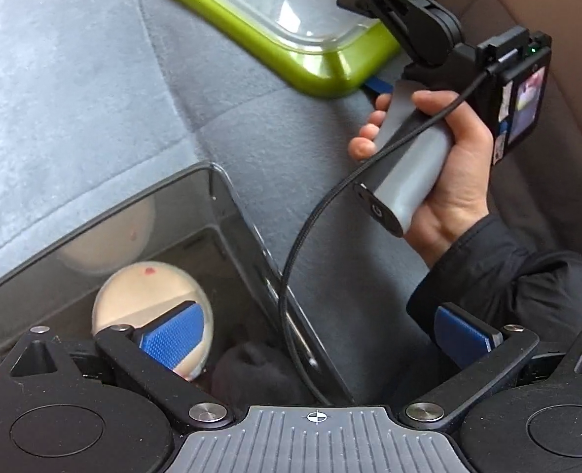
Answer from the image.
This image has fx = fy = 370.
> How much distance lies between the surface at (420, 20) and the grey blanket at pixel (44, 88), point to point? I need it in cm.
Approximately 37.8 centimetres.
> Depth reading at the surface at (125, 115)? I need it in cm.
Approximately 32.8 centimetres.
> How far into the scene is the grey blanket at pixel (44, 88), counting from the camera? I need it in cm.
Approximately 31.6 centimetres.
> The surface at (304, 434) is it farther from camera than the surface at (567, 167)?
No.
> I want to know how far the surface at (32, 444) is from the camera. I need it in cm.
Approximately 4.6 centimetres.
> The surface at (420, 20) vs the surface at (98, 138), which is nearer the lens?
The surface at (420, 20).
